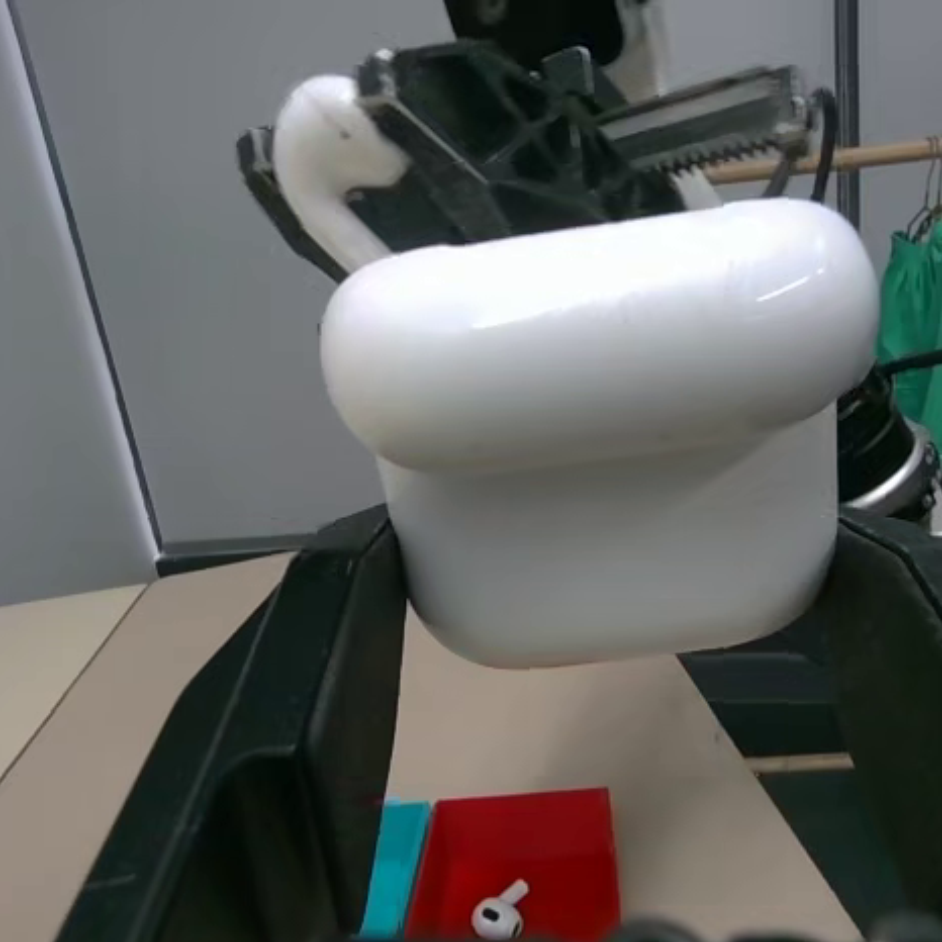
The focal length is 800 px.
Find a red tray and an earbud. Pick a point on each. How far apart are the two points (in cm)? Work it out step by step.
Red tray: at (478, 854), depth ≈ 32.8 cm
Earbud: at (496, 918), depth ≈ 29.4 cm
Difference across the image ≈ 1.3 cm
Depth difference = 32.8 - 29.4 = 3.4 cm
Distance = √(difference across the image² + depth difference²) = √(1.3² + 3.4²) = 3.6 cm
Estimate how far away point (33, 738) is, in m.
0.486
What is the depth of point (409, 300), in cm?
7.1
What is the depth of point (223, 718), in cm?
6.3
